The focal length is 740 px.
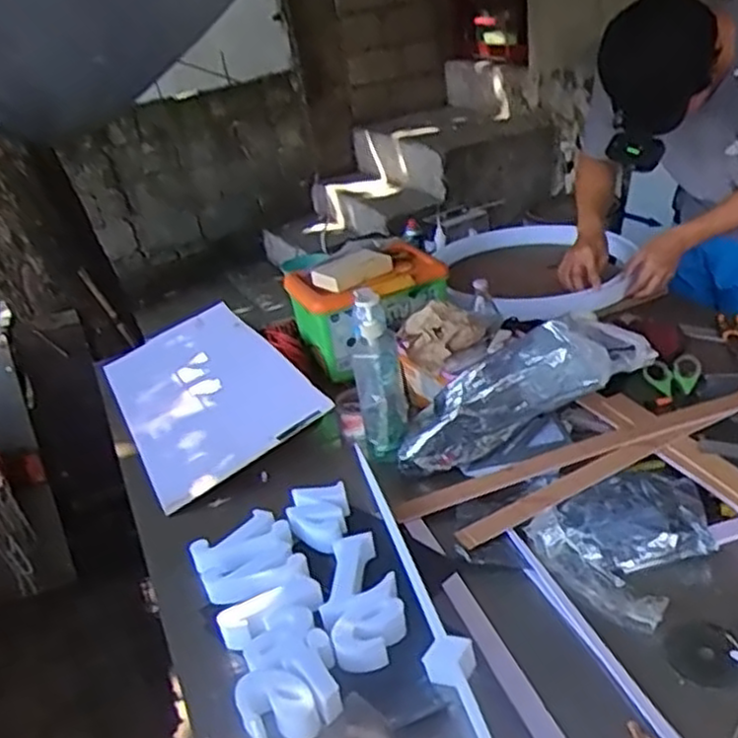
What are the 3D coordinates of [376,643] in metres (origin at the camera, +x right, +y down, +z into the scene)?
(0.009, 0.327, 0.877)

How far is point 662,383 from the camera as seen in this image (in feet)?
4.34

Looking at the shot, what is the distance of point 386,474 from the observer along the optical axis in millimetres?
1275

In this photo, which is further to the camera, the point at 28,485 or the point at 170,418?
the point at 28,485

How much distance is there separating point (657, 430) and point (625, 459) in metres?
0.09

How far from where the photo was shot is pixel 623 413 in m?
1.21

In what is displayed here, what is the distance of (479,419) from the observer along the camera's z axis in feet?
3.85

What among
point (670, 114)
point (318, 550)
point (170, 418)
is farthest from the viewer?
point (170, 418)

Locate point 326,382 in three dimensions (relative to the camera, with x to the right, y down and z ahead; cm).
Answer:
(-9.3, 2.9, 158.6)

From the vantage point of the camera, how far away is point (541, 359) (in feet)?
3.55

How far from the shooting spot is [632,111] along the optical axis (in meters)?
1.35

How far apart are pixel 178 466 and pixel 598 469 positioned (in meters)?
0.76

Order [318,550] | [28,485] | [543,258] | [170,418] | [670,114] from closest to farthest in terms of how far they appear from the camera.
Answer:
[318,550], [670,114], [170,418], [543,258], [28,485]

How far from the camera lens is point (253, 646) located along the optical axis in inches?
35.38

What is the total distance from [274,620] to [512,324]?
2.328ft

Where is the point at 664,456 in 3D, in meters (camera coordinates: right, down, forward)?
(0.440, 0.130, 1.095)

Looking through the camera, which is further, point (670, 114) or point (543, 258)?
point (543, 258)

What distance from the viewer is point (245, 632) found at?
91.3 centimetres

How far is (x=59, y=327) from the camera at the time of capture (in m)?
2.66

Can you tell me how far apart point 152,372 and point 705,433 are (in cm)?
118.7

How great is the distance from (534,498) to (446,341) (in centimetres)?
34.4

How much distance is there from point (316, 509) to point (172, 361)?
0.75 metres

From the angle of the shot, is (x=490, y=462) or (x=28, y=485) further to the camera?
(x=28, y=485)
